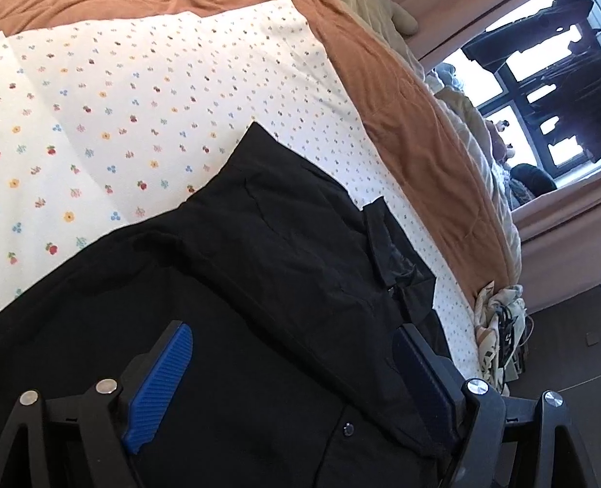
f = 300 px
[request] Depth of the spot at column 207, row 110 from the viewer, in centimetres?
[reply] That's 27.6 cm.
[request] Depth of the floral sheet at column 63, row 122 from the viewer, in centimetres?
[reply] That's 15.1 cm.
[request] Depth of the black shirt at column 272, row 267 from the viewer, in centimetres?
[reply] That's 21.8 cm.
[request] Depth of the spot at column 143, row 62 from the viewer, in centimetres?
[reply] That's 22.8 cm.
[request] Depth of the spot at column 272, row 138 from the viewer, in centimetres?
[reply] That's 30.1 cm.
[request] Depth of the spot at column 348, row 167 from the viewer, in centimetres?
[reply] That's 45.1 cm.
